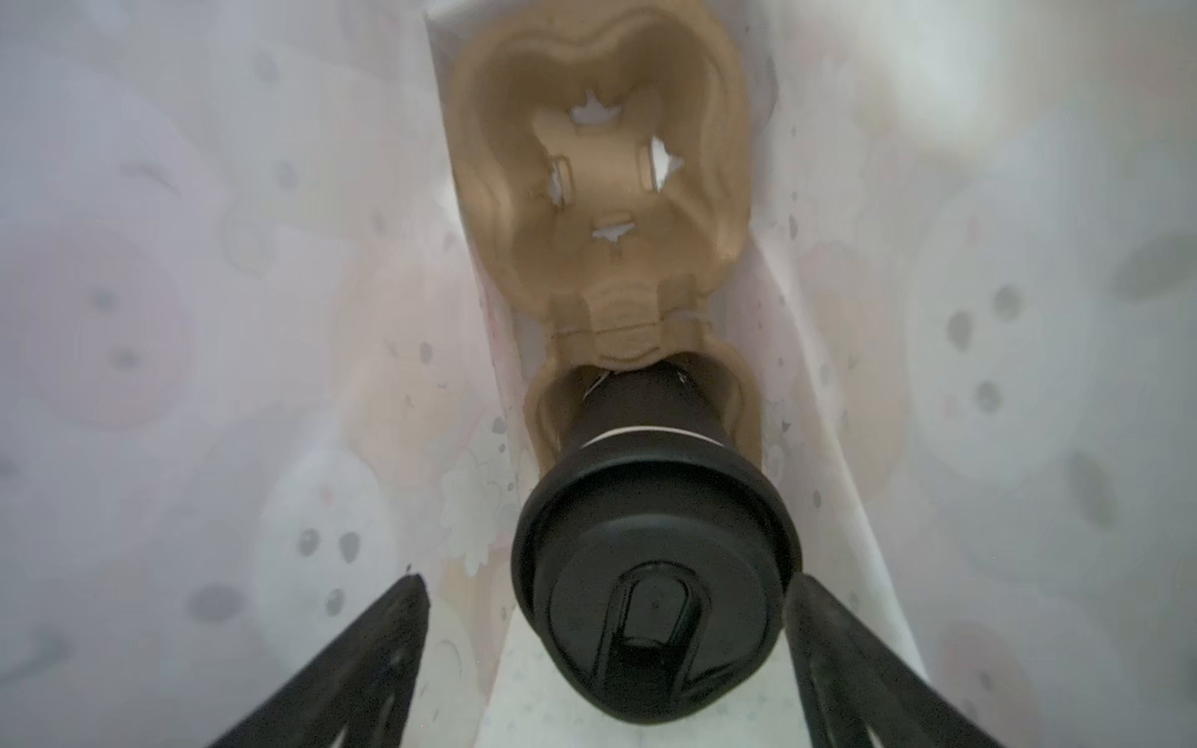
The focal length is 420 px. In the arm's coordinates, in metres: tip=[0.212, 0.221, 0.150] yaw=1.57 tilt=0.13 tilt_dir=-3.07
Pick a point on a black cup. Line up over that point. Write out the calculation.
Black cup: pixel (658, 556)
Spot straight below the gripper: (605, 532)
Gap right in the picture ~ 0.015 m
Gap up in the picture ~ -0.007 m
Picture right, in the arm's axes = (cos(yaw), sin(yaw)) = (cos(1.57), sin(1.57)) = (0.001, 1.000)
Picture up, in the arm's axes = (-sin(yaw), cos(yaw)) = (-1.000, 0.001)
Move = gap right * picture right + gap up * picture up = 0.015 * (0.001, 1.000) + (-0.007) * (-1.000, 0.001) = (0.007, 0.015) m
Goal = tip + move = (0.212, 0.221) + (0.007, 0.015) = (0.219, 0.236) m
Distance to move = sqrt(0.007**2 + 0.015**2) = 0.017 m
Already lined up (within 0.02 m)? 0.017 < 0.02, so yes
